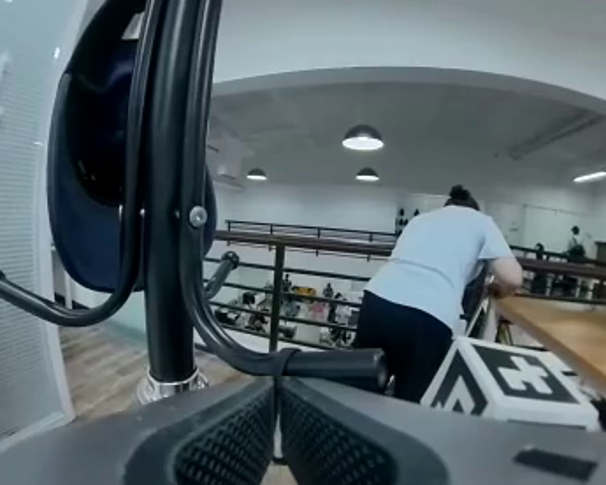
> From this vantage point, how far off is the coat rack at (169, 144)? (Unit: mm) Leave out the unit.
136
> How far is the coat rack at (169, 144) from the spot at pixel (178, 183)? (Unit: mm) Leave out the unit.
24
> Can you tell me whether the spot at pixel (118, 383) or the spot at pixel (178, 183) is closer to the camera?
spot at pixel (178, 183)
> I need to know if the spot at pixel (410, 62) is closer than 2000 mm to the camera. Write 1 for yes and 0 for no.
1
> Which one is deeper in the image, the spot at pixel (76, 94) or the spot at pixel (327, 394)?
spot at pixel (76, 94)
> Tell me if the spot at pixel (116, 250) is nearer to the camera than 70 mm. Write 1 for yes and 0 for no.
0
